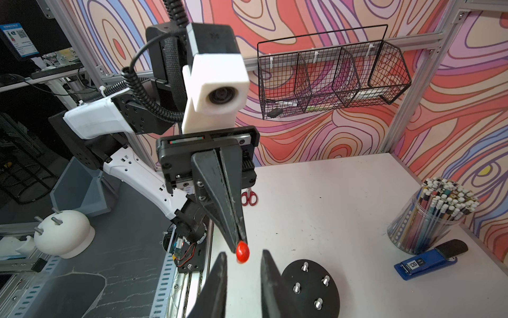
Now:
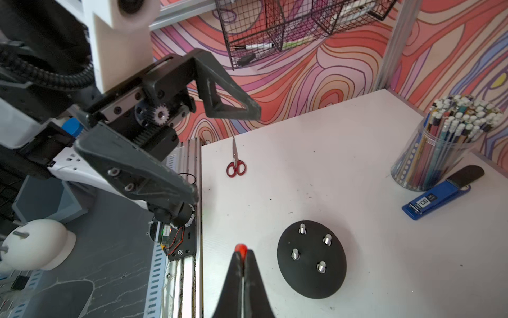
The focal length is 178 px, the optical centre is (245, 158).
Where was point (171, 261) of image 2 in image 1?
[179, 273]
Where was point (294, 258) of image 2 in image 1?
[295, 291]
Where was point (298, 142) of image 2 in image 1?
[307, 186]
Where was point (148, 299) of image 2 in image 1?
[154, 305]
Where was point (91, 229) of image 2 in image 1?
[110, 228]
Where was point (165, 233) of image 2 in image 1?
[178, 245]
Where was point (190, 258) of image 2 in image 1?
[198, 274]
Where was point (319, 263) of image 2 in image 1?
[317, 299]
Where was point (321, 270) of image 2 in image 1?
[318, 307]
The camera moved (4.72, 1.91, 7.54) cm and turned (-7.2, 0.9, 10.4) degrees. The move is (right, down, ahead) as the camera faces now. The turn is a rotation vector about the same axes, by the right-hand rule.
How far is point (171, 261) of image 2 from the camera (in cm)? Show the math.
Match in image 1: (179, 273)
Lens distortion: small, but non-square pixels can throw off triangulation
Estimated depth ≈ 44.0 cm
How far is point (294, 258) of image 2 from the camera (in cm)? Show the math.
Match in image 1: (295, 291)
Lens distortion: small, but non-square pixels can throw off triangulation
Estimated depth ≈ 29.6 cm
